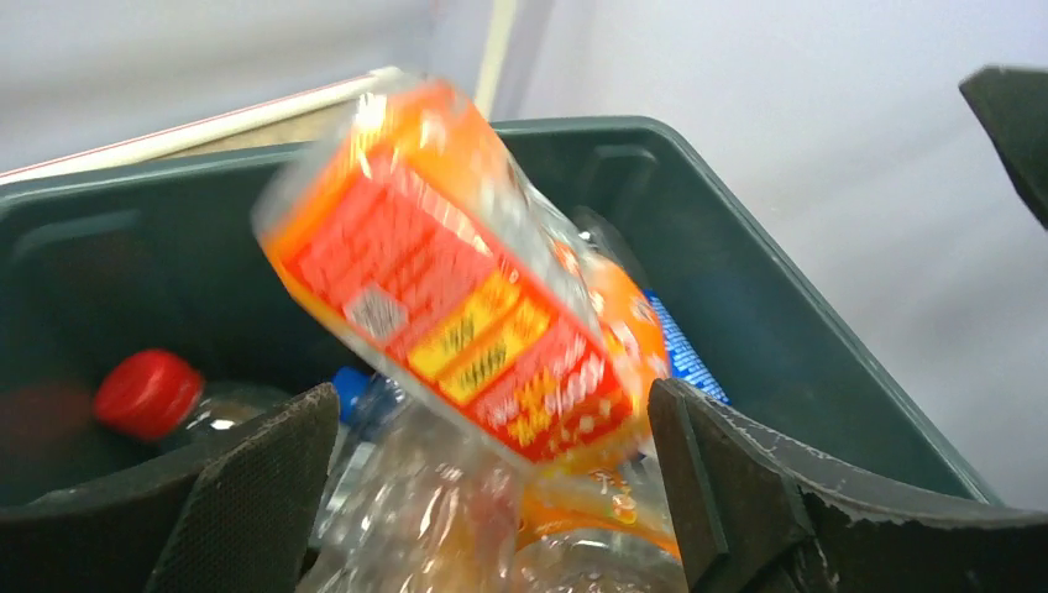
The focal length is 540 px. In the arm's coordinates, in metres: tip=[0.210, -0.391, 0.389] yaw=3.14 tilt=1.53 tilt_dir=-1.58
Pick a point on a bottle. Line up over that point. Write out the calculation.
Bottle: at (158, 404)
Where the gripper would land: (452, 508)
Error right in the image ≈ -0.122 m
Error up in the image ≈ 0.027 m
Image right, in the arm's axes = (cos(yaw), sin(yaw)) = (cos(3.14), sin(3.14)) = (-1.000, 0.002)
Image up, in the arm's axes = (-sin(yaw), cos(yaw)) = (-0.002, -1.000)
Move = error right * image right + error up * image up = -0.122 * (-1.000, 0.002) + 0.027 * (-0.002, -1.000) = (0.122, -0.027) m
Target = tip + move = (0.210, -0.391) + (0.122, -0.027) = (0.332, -0.418) m
Distance to move = sqrt(0.122^2 + (-0.027)^2) = 0.125 m
Lined up already (within 0.02 m)? 0.125 >= 0.02, so no
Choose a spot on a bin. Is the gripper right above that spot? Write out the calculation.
Bin: at (136, 272)
Where the gripper would land: (452, 508)
Error right in the image ≈ -0.136 m
Error up in the image ≈ 0.063 m
Image right, in the arm's axes = (cos(yaw), sin(yaw)) = (cos(3.14), sin(3.14)) = (-1.000, 0.002)
Image up, in the arm's axes = (-sin(yaw), cos(yaw)) = (-0.002, -1.000)
Move = error right * image right + error up * image up = -0.136 * (-1.000, 0.002) + 0.063 * (-0.002, -1.000) = (0.136, -0.063) m
Target = tip + move = (0.210, -0.391) + (0.136, -0.063) = (0.346, -0.454) m
Distance to move = sqrt(0.136^2 + (-0.063)^2) = 0.150 m
Lined up (within 0.02 m)? 0.150 >= 0.02, so no
